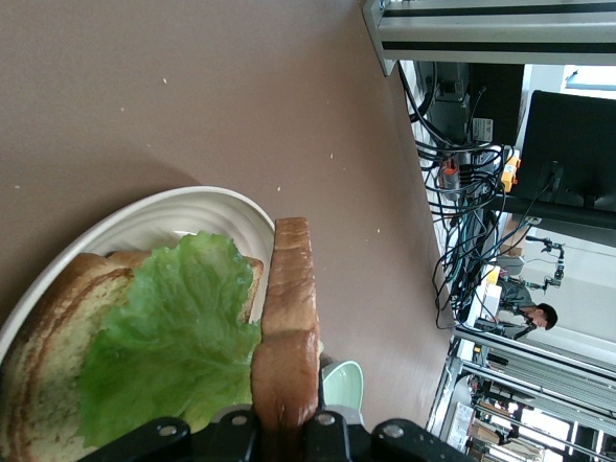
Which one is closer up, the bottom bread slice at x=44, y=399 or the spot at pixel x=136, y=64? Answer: the bottom bread slice at x=44, y=399
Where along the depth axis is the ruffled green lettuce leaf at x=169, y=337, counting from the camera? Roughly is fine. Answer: approximately 19 centimetres
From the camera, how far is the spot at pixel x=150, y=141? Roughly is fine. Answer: approximately 21 centimetres
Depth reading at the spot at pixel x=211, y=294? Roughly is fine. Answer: approximately 20 centimetres
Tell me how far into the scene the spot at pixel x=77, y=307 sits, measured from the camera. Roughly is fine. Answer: approximately 17 centimetres
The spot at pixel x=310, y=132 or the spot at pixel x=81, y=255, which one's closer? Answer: the spot at pixel x=81, y=255
